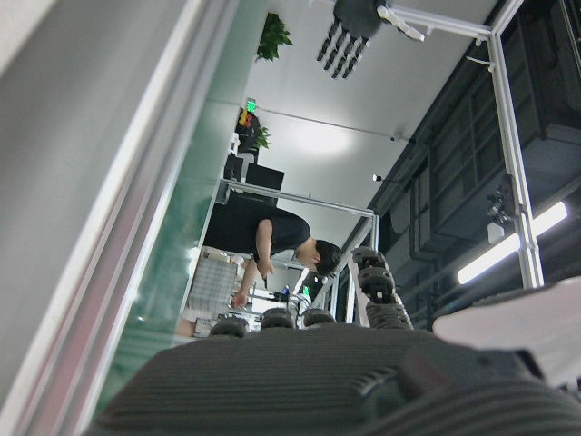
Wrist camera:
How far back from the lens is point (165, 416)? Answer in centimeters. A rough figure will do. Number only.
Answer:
8
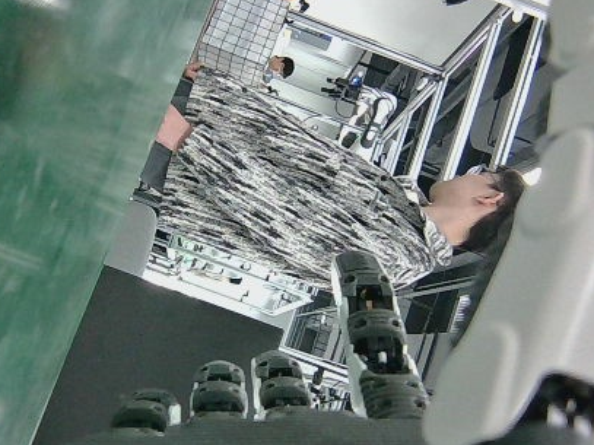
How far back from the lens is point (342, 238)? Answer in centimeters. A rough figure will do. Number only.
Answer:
157
